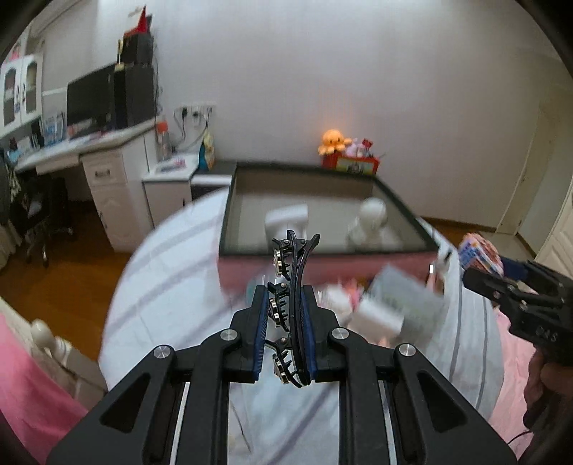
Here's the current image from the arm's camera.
I want to know how far the spot at column 272, row 372 is from the camera. Measure in centimetres. Digits only.
16.8

Depth check: is the spot at column 151, row 253 in front of the spot at column 345, row 97 from the camera's point of view? (Y/N)
Y.

Which is the more distant of the spot at column 248, row 355 and the spot at column 289, row 388?
spot at column 289, row 388

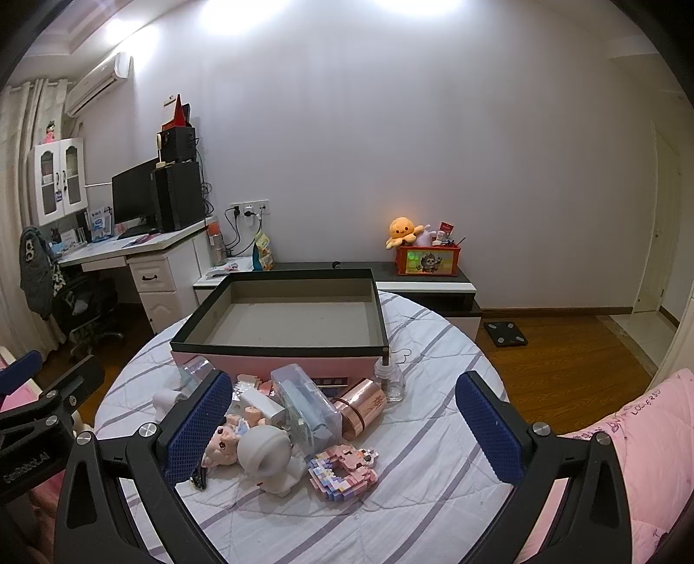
I want to know how far the spot at column 156, row 119 is from the camera. Measure in centimetres. Digits only.
117.9

Depth check: is the spot at column 378, row 416 in front of the spot at column 346, row 314 from the camera's point of view? (Y/N)
Y.

Which is the more distant of the spot at column 516, row 283 and the spot at column 339, row 466?
spot at column 516, row 283

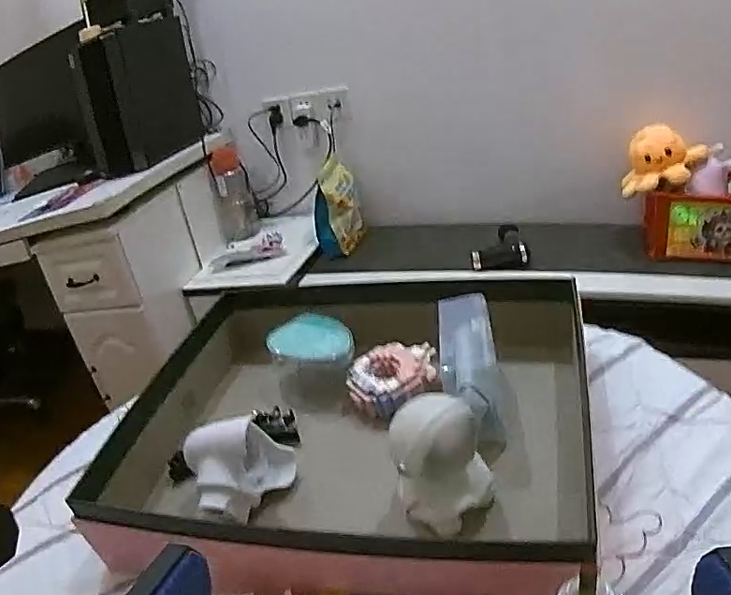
I want to know how far the spot at column 504, row 108 is from the camera. Measure in centimetres. Digits only.
134.3

Depth check: is the spot at column 243, row 72 in front of the spot at column 719, row 100 from the camera's point of view? (Y/N)
N.

Which is the more distant of the spot at column 133, row 41 and the spot at column 654, row 558?
spot at column 133, row 41

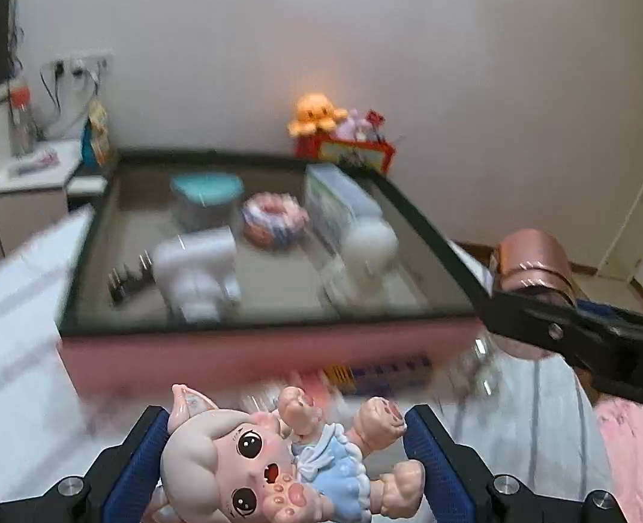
I want to know how far the spot at column 344, row 302 is from the camera. Measure in centimetres. Digits only.
27.5

Depth check: is the spot at column 12, row 259 in front of the spot at column 567, row 287 from the camera's point of view? (Y/N)
N.

Which is the more distant of the spot at column 66, row 173 and the spot at column 302, row 220?
spot at column 66, row 173

